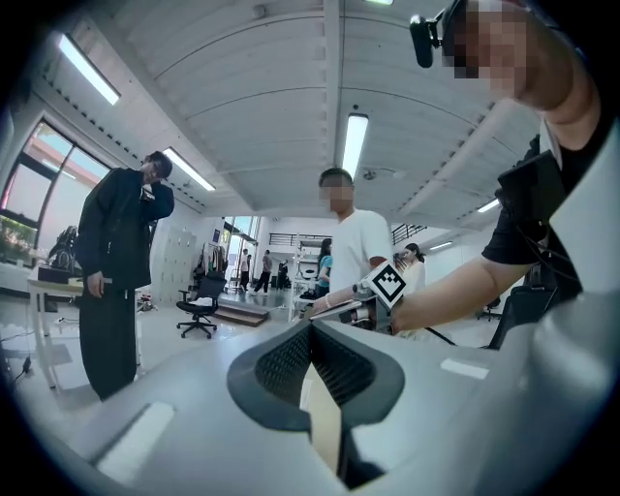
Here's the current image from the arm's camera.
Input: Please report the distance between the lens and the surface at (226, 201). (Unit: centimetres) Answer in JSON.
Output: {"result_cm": 364.7}
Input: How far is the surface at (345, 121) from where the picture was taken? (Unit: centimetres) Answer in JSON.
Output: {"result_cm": 142.8}
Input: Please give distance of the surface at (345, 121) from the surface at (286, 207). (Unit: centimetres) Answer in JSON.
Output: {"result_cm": 254.3}
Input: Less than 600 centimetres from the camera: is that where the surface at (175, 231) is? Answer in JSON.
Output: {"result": true}
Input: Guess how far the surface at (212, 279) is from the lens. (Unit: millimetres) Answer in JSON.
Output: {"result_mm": 2395}
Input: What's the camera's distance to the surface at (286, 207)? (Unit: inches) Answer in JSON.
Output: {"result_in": 145.3}
